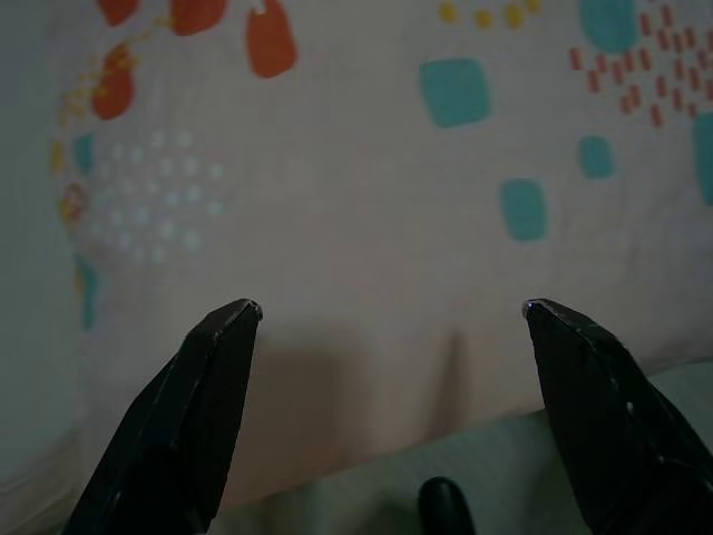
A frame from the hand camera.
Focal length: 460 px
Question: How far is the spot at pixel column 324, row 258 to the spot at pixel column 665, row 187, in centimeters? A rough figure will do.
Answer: About 15 cm.

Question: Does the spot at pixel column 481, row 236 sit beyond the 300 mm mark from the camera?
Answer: No.

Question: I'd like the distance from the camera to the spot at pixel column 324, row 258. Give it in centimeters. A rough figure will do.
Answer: About 17 cm.

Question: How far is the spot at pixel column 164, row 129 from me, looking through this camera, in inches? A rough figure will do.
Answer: About 7 in.

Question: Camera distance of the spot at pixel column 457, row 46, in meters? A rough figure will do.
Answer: About 0.17 m.

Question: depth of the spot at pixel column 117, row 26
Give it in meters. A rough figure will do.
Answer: About 0.20 m.

